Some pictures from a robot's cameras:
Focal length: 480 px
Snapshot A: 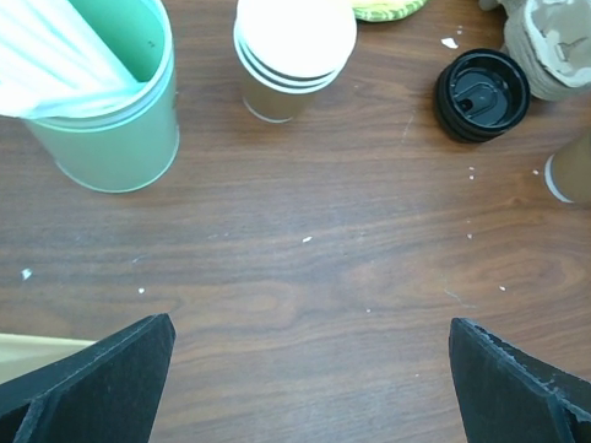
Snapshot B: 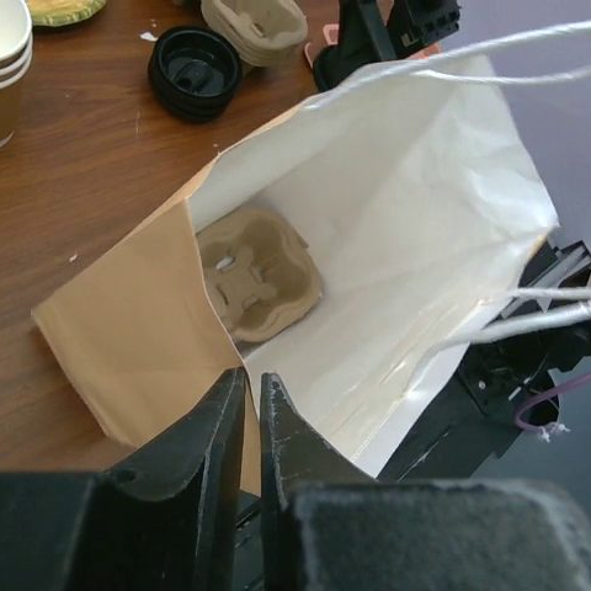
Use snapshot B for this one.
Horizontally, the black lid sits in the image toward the left.
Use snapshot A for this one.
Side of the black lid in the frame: right.
